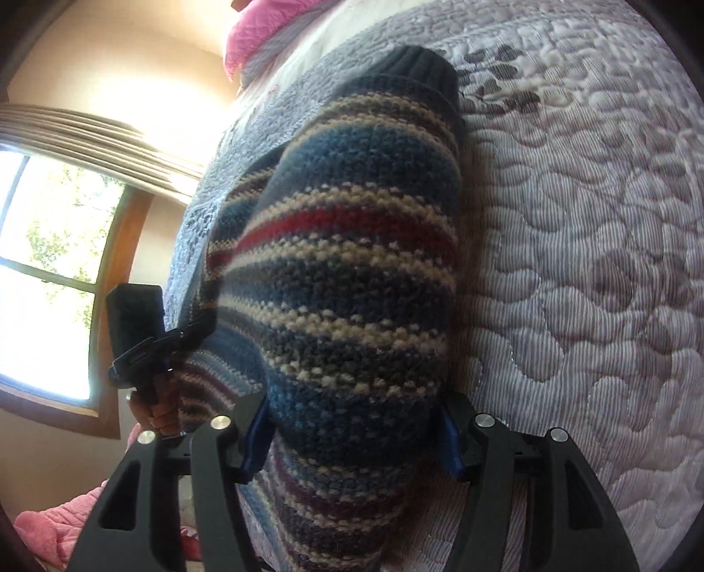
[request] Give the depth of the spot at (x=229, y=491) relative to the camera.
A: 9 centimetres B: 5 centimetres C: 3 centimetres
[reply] B
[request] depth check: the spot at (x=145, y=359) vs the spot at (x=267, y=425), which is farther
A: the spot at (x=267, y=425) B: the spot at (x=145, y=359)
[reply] B
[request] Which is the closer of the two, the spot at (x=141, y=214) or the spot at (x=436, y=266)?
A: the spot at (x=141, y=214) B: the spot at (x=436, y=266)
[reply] B
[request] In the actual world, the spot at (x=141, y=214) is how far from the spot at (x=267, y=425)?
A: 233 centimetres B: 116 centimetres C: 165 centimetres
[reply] C
